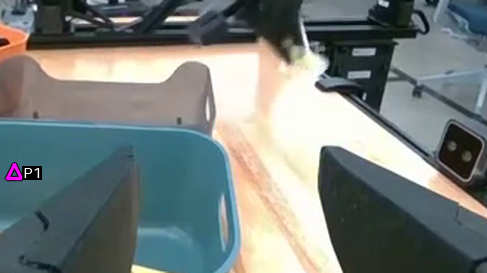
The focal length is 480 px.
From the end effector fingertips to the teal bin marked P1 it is 270 millimeters.
